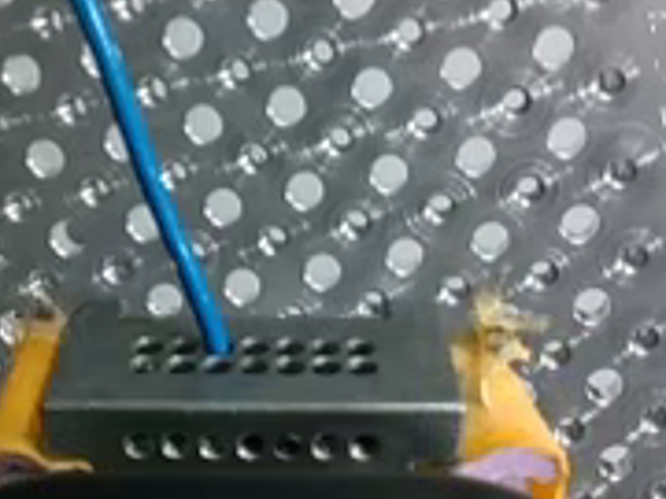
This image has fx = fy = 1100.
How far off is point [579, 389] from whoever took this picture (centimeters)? 26.9
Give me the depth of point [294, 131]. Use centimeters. 25.8
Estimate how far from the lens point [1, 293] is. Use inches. 10.8
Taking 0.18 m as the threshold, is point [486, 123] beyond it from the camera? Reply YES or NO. YES
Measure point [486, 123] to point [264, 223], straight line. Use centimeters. 5.6
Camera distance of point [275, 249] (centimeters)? 26.6
